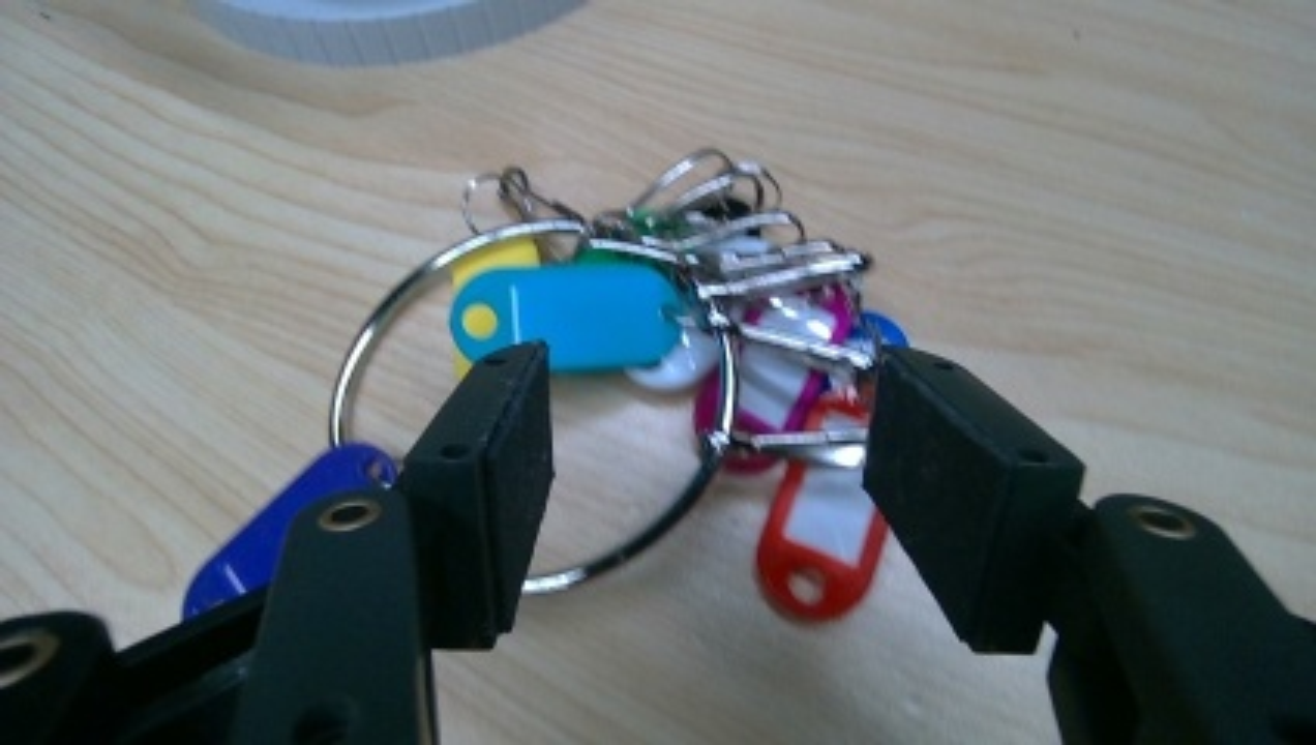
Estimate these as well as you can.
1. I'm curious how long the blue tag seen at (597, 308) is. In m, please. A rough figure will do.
Around 0.05 m
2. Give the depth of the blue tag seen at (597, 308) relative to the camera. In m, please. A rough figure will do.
Around 0.14 m
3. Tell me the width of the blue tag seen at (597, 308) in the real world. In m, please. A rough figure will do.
Around 0.02 m
